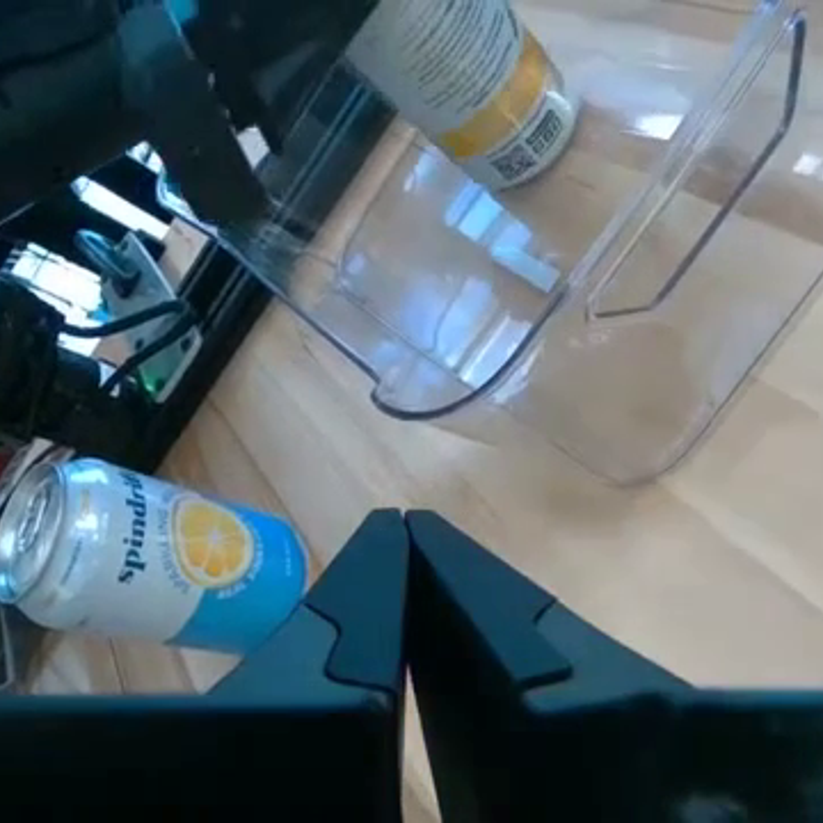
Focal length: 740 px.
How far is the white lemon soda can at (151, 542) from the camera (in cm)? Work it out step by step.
Physical size ≈ 6.1 cm
Edges: (139, 637), (160, 483)
Size in the image = √((160 - 139)² + (637 - 483)²) = 155 px
Depth = focal length × physical size / size in the image = 740 × 6.1 / 155 = 29.1 cm
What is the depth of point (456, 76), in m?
0.274
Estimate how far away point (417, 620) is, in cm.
8.8
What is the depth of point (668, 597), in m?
0.227
